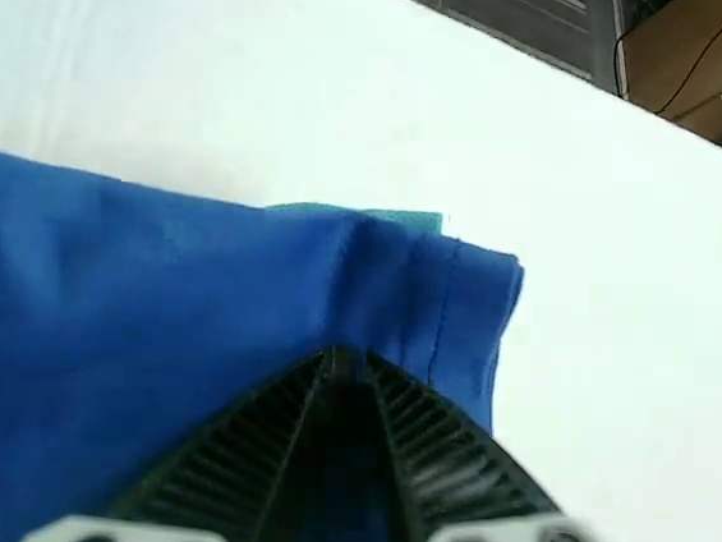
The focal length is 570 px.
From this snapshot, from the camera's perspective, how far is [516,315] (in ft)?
0.770

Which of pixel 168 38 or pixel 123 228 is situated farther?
pixel 168 38

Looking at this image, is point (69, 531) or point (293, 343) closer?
point (69, 531)

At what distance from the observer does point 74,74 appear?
0.186m

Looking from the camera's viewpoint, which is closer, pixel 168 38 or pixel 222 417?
pixel 222 417

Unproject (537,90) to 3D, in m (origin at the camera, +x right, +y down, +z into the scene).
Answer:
(0.084, -0.086, 0.276)

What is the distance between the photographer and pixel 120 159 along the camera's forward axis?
185 mm

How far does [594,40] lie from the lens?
1465 millimetres

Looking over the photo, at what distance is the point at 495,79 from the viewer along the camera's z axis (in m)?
0.266

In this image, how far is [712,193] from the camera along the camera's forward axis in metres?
0.312

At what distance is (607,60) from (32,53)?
5.072 ft

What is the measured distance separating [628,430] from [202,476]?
8.23 inches

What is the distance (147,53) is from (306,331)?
11.2cm

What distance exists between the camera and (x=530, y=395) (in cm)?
22.7

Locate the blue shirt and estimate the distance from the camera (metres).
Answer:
[151,309], 0.150 metres

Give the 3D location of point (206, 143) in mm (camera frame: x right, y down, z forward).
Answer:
(-52, -43, 198)

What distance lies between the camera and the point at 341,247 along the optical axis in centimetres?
16.5

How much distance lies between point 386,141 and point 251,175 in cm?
5.9
